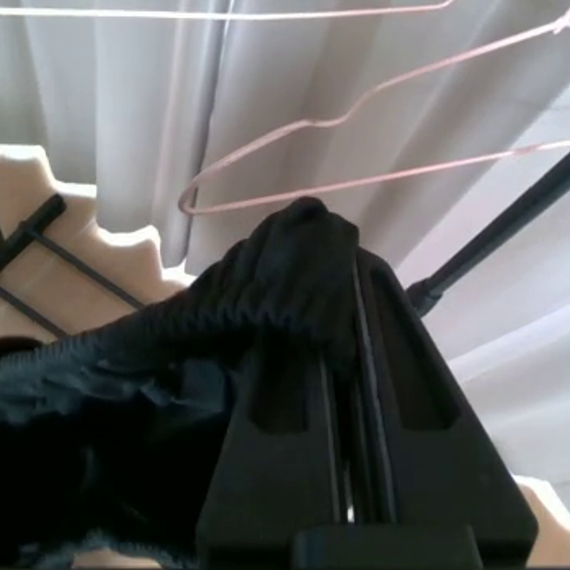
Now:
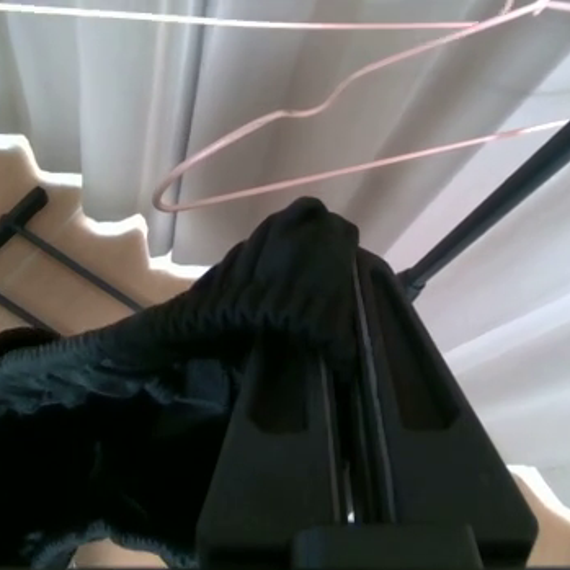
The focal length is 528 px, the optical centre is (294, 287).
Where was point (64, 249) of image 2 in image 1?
[81, 255]
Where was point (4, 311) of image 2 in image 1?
[21, 316]
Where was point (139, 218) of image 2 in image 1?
[152, 229]
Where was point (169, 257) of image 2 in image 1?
[182, 267]
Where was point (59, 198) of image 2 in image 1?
[75, 207]
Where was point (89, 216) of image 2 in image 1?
[102, 227]
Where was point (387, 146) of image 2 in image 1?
[403, 157]
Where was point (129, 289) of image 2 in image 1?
[143, 296]
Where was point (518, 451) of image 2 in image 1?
[527, 462]
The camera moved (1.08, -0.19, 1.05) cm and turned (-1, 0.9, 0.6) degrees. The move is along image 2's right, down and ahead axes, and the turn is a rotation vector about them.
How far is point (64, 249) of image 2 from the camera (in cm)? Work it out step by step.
Same point in image 1: (81, 255)
Lens distortion: small
With the camera's turn undone = (81, 255) rotated by (1, -0.9, -0.6) degrees = (71, 248)
Disparity in x = 71 − 64 = 7 px, too small to triangulate
Estimated depth ≈ 128.2 cm
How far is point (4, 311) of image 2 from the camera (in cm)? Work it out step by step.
Same point in image 1: (21, 316)
Lens distortion: small
With the camera's turn undone = (21, 316) rotated by (1, -0.9, -0.6) degrees = (11, 310)
Disparity in x = 11 − 4 = 7 px, too small to triangulate
Estimated depth ≈ 116.8 cm
